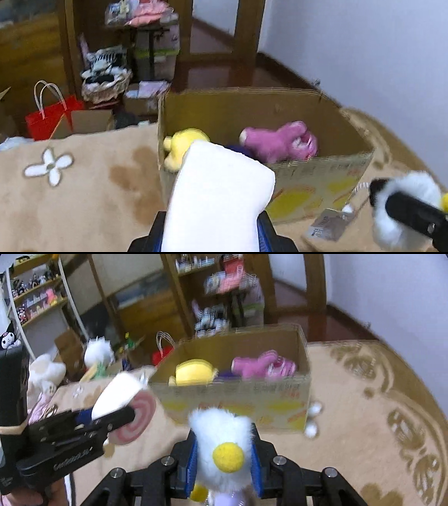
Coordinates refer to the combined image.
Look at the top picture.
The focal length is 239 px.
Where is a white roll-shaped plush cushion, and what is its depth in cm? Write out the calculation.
Pixel: (216, 221)
Edge pixels: (166, 214), (257, 228)
Span in the image = sqrt((257 - 166)^2 + (228 - 214)^2) = 92 px
Actual span: about 4.0 cm
Distance from the camera = focal length * actual span / span in the image = 239 * 4.0 / 92 = 10.4 cm
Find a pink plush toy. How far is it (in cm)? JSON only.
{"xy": [279, 146], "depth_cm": 31.6}
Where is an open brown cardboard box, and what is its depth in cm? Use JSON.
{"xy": [324, 175], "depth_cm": 23.2}
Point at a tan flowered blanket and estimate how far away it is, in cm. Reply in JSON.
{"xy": [22, 213], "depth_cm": 25.2}
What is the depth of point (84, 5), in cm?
100.1
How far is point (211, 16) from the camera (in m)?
1.758
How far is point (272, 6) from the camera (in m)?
1.765
